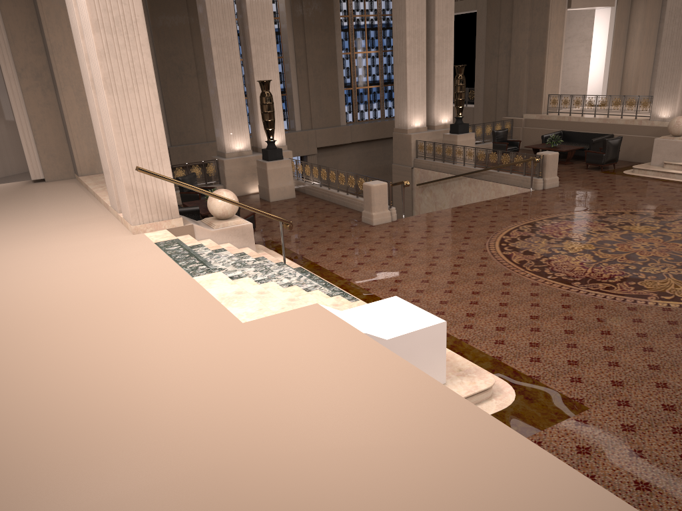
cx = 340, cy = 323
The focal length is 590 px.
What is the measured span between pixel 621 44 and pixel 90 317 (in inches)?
871

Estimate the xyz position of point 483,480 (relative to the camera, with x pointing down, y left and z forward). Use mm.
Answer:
(850, -765, 3156)

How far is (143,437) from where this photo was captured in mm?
3731

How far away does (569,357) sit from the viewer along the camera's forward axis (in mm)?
6348

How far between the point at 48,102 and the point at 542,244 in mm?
10921

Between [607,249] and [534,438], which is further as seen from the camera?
[607,249]

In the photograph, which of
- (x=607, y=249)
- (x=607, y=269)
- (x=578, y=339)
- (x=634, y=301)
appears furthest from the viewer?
(x=607, y=249)

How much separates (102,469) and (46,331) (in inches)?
97.5

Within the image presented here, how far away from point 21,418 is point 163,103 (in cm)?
1880

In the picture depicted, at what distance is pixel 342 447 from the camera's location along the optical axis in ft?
11.5

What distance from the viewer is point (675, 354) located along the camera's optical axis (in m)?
6.26

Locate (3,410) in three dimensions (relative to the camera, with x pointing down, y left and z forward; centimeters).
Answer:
(62, 238, 414)

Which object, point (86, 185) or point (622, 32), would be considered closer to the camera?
point (86, 185)

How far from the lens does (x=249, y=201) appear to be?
1476 cm

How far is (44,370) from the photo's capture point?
15.4ft

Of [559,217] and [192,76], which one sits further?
[192,76]

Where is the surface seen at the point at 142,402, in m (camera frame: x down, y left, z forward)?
(0.56, 1.40, 4.13)

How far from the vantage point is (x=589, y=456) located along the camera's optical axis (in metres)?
4.80

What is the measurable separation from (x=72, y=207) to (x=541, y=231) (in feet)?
28.0

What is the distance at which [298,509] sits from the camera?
3.04m

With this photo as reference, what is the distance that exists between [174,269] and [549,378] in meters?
4.35

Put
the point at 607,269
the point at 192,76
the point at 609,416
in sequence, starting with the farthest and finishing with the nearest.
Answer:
the point at 192,76 > the point at 607,269 > the point at 609,416

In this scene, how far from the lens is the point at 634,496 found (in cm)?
435
